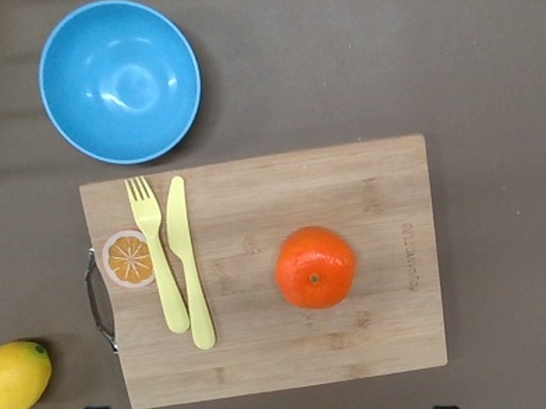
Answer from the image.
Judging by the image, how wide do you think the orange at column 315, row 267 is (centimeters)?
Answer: Best guess: 6.9 cm.
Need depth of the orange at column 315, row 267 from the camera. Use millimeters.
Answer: Its depth is about 466 mm.
